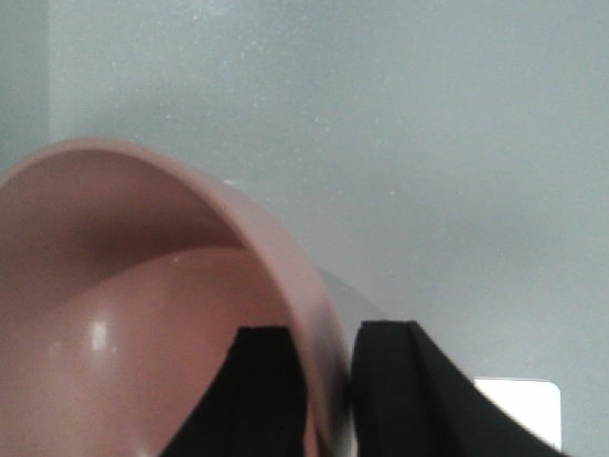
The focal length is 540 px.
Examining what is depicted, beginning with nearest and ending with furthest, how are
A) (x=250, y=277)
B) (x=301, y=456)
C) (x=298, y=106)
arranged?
(x=301, y=456), (x=250, y=277), (x=298, y=106)

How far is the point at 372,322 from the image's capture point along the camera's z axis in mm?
107

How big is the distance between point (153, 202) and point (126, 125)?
0.062m

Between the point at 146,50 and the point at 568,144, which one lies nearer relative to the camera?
the point at 568,144

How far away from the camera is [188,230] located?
0.164 meters

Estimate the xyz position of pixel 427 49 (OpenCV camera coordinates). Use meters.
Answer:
(0.042, -0.061, 0.184)

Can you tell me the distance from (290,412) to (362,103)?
0.128 metres

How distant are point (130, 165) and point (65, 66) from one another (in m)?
0.089

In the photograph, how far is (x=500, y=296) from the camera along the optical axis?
0.591 feet

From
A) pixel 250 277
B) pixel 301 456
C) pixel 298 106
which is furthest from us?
pixel 298 106

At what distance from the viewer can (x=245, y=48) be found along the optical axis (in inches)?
7.63

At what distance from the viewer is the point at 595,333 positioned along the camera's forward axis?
0.175 meters

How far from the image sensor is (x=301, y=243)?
19.1cm

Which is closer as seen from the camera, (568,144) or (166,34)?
(568,144)

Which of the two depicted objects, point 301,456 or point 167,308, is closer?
point 301,456

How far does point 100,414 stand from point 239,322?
0.049 metres

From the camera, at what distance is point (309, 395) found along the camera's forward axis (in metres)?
0.091

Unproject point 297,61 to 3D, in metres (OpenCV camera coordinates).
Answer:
(-0.003, -0.059, 0.191)

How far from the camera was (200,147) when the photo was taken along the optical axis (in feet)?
0.645

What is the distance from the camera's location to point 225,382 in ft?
0.293

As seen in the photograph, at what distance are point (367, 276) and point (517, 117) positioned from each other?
7.3 cm

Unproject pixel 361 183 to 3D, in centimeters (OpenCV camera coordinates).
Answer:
(2.0, -1.6, 18.7)

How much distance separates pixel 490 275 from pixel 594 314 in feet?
0.112
